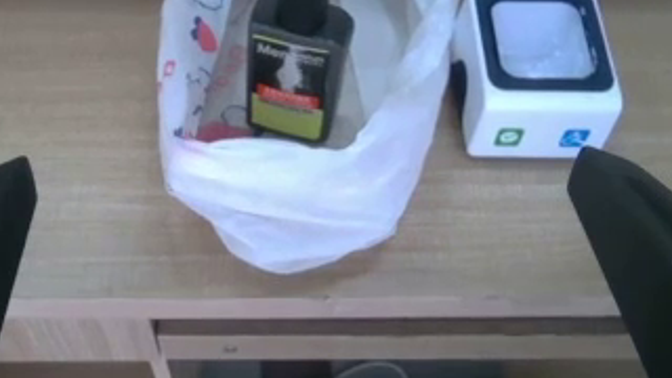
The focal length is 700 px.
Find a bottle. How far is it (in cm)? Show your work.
Pixel: (303, 26)
Opposite edges: (248, 45), (344, 52)
Apparent size = sqrt((344 - 248)^2 + (52 - 45)^2) = 96 px
True size: about 5.9 cm
Distance = focal length * true size / apparent size = 700 * 5.9 / 96 = 43.0 cm
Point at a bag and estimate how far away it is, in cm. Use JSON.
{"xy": [303, 204], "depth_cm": 38.3}
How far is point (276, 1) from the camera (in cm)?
42.6
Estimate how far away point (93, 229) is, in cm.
44.6
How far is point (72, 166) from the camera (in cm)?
47.2
